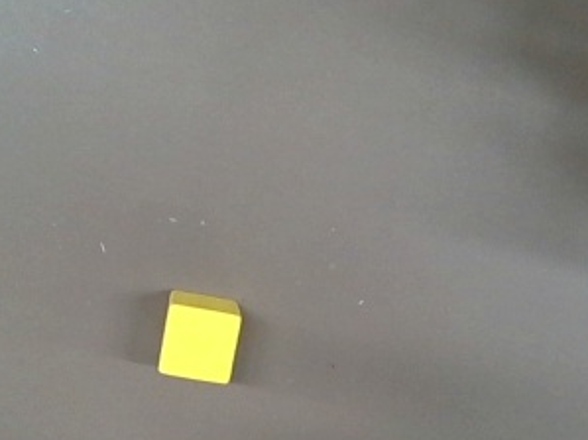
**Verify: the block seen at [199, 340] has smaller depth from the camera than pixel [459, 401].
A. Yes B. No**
A

